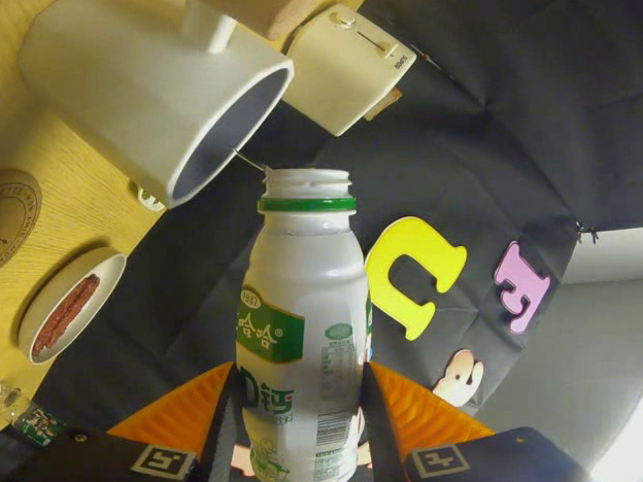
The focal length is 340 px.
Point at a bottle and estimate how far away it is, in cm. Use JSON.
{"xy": [304, 300], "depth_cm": 10.8}
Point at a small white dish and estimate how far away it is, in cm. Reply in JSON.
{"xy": [98, 264], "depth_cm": 30.5}
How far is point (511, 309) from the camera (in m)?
1.131
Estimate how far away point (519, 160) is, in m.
1.125
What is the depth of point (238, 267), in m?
0.789
